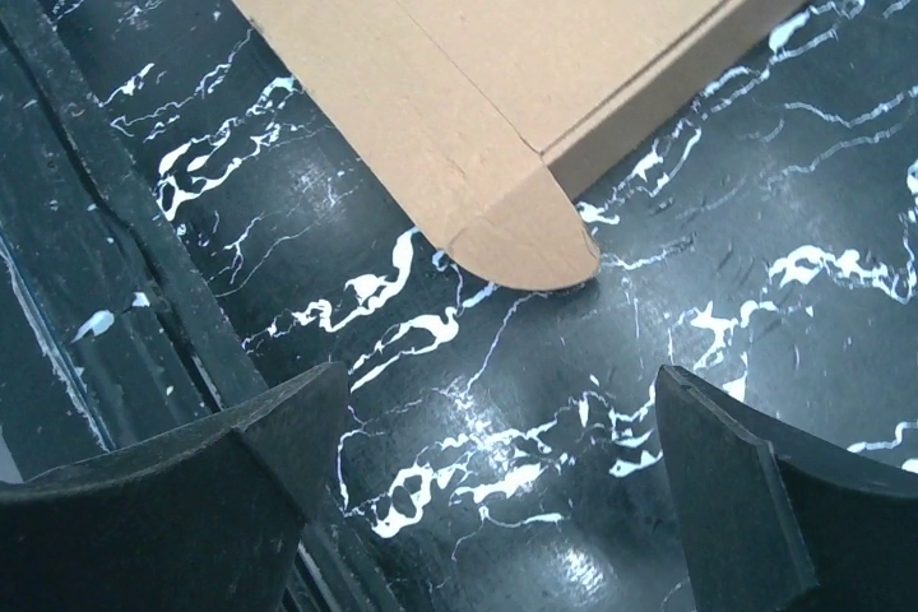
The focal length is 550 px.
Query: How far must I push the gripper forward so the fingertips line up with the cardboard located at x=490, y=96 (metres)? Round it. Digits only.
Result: 0.15
